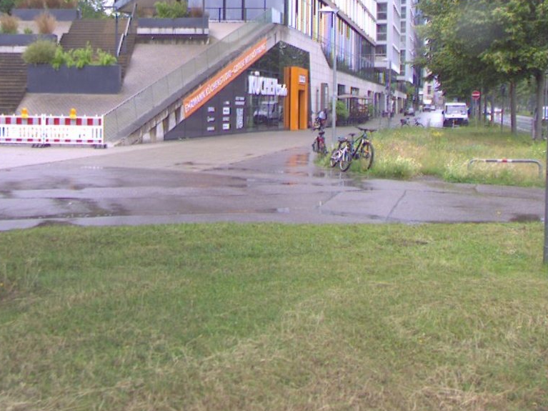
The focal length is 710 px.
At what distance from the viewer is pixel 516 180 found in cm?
1604

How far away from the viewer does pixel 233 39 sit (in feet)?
125

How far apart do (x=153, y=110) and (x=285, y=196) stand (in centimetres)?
1639

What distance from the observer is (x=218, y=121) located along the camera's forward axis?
3378 centimetres

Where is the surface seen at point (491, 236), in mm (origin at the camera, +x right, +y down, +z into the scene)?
(2583, 327, 9196)

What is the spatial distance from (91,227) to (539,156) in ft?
47.5

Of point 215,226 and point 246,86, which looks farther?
point 246,86

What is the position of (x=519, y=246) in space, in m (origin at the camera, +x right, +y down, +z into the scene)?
(2.70, 0.41, 8.55)

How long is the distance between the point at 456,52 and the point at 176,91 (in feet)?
37.4

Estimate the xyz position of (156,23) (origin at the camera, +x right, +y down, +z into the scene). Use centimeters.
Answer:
(-655, -973, 3846)

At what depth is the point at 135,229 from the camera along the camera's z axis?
8618mm

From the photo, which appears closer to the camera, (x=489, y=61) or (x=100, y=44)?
(x=489, y=61)

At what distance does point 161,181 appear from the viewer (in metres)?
13.9

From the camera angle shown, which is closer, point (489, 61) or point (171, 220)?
point (171, 220)

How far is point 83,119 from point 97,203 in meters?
13.5

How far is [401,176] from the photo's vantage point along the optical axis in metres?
16.9

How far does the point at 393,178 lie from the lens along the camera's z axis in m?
16.4

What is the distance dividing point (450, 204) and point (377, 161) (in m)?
5.58

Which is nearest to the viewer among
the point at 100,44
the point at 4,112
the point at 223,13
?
the point at 4,112

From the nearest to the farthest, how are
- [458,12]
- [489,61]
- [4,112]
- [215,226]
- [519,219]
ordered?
[215,226], [519,219], [4,112], [458,12], [489,61]

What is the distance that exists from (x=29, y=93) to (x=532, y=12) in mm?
20624

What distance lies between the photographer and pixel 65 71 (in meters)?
29.0

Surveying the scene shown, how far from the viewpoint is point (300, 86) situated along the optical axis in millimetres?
47487
